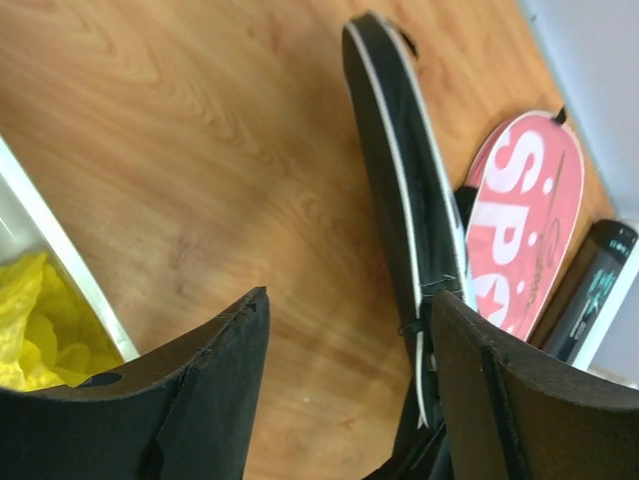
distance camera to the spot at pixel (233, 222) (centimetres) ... 35.8
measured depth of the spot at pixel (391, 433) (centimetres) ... 53.4
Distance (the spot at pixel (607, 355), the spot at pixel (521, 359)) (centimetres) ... 95.0
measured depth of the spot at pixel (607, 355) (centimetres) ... 82.9
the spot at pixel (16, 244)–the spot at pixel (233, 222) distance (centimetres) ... 14.2
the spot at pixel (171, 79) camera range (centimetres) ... 30.9
